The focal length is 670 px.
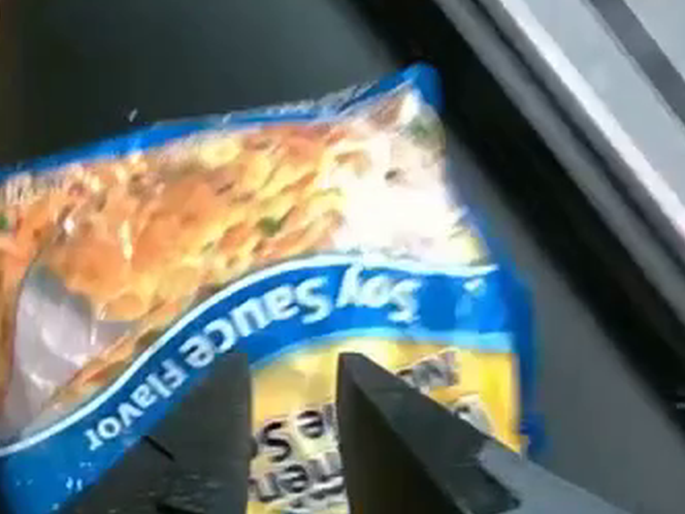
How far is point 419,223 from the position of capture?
0.167 meters

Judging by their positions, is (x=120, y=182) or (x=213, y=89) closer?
(x=120, y=182)

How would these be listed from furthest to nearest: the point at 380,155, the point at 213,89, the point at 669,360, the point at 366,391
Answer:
1. the point at 669,360
2. the point at 213,89
3. the point at 380,155
4. the point at 366,391

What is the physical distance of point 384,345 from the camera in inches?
6.16

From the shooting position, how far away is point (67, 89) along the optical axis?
177 millimetres

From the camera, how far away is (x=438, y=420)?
0.266 ft

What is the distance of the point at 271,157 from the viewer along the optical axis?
15.7 centimetres

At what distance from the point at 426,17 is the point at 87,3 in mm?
100

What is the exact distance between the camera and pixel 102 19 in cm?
18.6

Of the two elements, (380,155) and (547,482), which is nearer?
(547,482)

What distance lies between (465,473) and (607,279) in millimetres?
164

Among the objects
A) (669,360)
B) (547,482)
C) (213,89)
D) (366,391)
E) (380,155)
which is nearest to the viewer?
(547,482)

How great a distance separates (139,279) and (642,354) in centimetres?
15.9

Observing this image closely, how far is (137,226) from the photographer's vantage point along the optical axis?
0.469 feet

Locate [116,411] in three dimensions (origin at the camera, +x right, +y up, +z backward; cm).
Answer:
(-4.8, -3.3, -13.7)

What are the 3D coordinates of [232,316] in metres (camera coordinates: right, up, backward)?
(-0.024, -0.013, -0.146)

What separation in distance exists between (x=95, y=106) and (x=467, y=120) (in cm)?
11.1

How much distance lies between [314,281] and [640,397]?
4.88 inches

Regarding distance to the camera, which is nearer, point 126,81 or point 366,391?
point 366,391

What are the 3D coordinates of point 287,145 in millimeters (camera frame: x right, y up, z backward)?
(-13, 26, -160)

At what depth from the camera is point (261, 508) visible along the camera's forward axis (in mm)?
147

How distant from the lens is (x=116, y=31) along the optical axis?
0.611 ft

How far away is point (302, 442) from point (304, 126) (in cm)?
7.5
